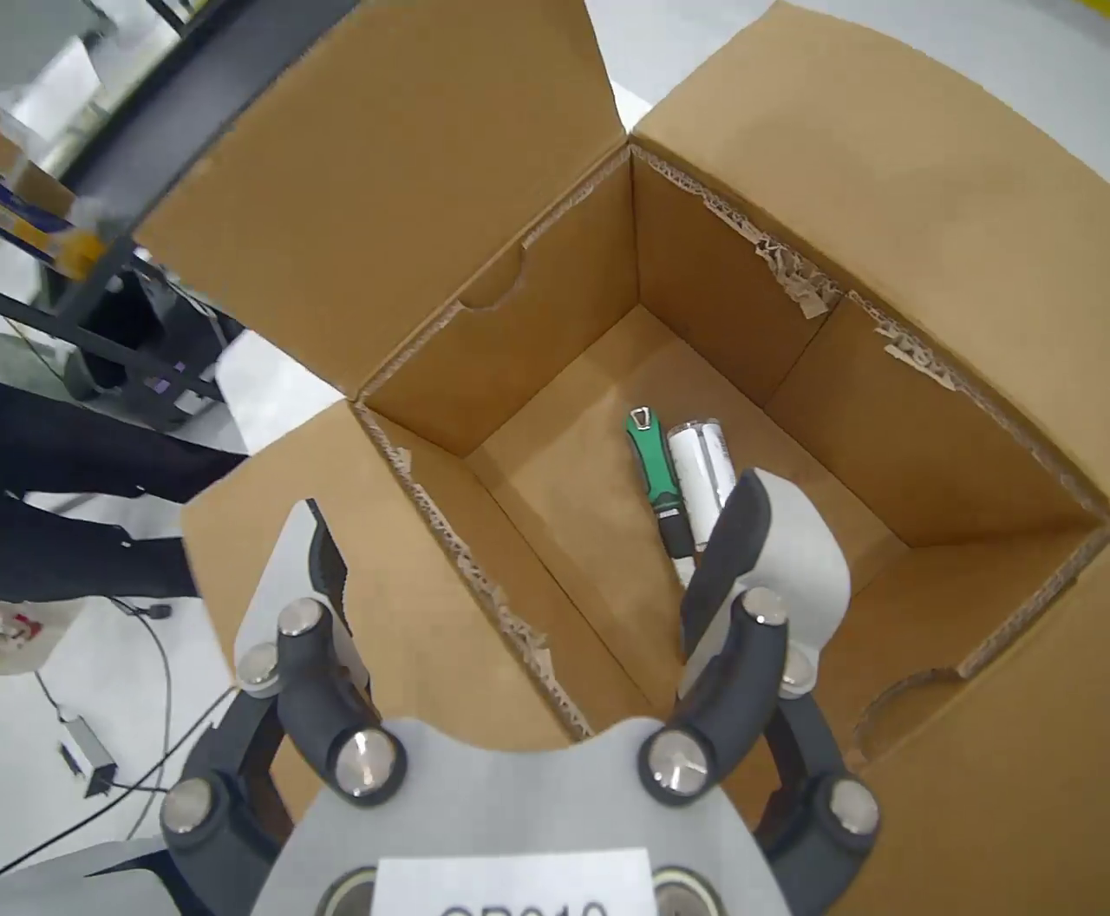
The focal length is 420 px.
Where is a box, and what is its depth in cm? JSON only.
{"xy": [834, 252], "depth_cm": 19.1}
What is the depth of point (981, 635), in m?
0.157
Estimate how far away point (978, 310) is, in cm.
16.9
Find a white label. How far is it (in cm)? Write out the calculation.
Pixel: (610, 882)
Opposite edges: (375, 882), (651, 882)
Span in the image = 651 - 375 = 276 px
Actual span: about 3.2 cm
Distance = focal length * actual span / span in the image = 420 * 3.2 / 276 = 4.9 cm
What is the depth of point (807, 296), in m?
0.209
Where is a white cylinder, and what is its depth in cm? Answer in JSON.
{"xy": [699, 453], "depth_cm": 30.5}
